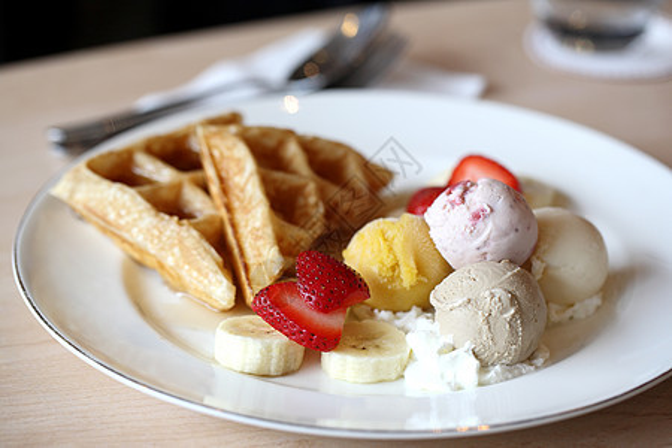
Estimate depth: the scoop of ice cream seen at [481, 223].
It's 45.0 centimetres away.
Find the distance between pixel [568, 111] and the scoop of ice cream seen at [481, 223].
That's roughly 22.4 centimetres.
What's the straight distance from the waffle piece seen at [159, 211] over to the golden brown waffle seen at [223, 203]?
Close to 2.8 centimetres.
